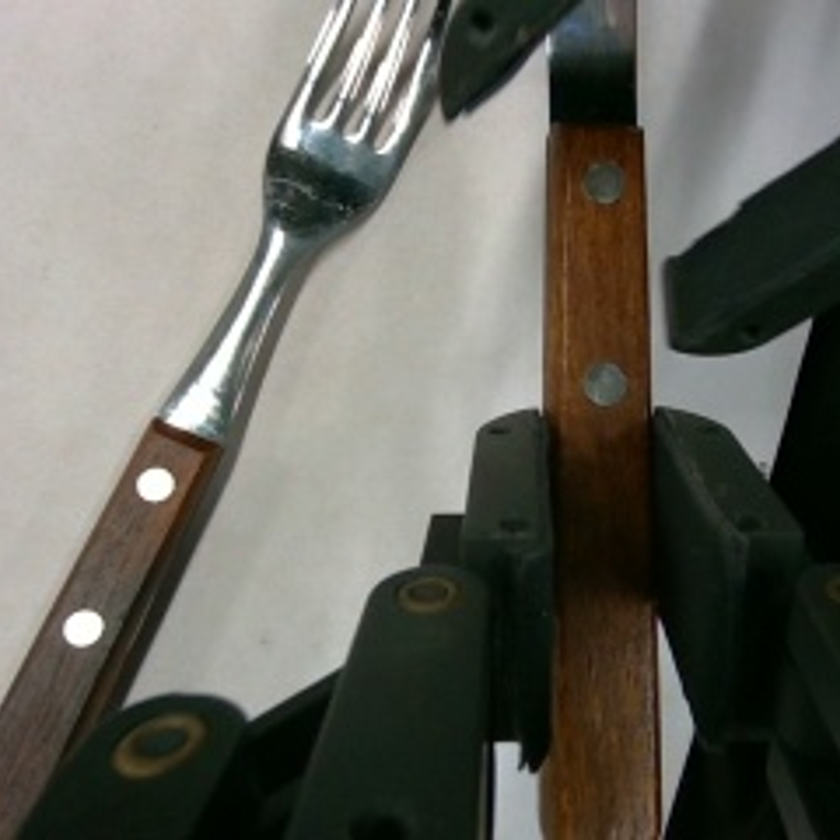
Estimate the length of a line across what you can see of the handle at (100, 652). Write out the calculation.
Physical span: about 1.8 cm
Opposite edges: (46, 624), (136, 671)
Span in pixels = sqrt((136 - 46)^2 + (671 - 624)^2) = 102 px
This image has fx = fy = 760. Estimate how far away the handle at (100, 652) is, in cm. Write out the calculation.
Distance from the camera = focal length * physical span / span in pixels = 760 * 1.8 / 102 = 13.4 cm
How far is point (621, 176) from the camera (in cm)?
8.9
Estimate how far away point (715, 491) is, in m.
0.075
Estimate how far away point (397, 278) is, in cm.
15.3
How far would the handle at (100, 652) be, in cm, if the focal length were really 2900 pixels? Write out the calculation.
Distance from the camera = focal length * physical span / span in pixels = 2900 * 1.8 / 102 = 51.2 cm
